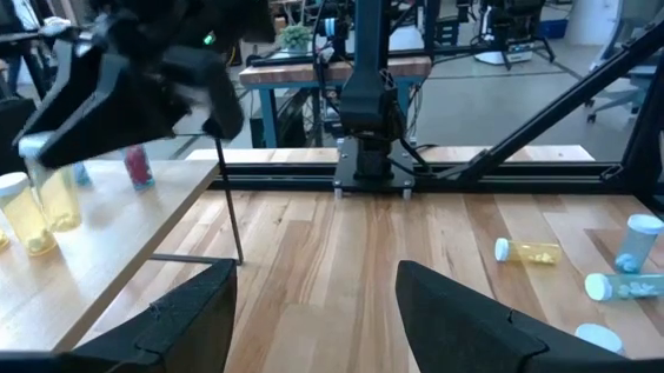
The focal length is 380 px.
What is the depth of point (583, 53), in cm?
405.7
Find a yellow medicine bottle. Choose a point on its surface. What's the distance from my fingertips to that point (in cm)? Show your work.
Where the fingertips would meet: at (325, 279), depth ≈ 11.0 cm
Yellow medicine bottle: at (511, 251), depth ≈ 44.3 cm
Ahead = object depth - fingertip depth = 44.3 - 11.0 = 33.3 cm
Right of the fingertips ≈ 24.9 cm
Down from the fingertips ≈ 2.6 cm
Straight-line distance = √(ahead² + right² + down²) = √(33.3² + 24.9² + 2.6²) = 41.7 cm
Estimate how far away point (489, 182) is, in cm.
56.8
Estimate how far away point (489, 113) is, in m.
3.00
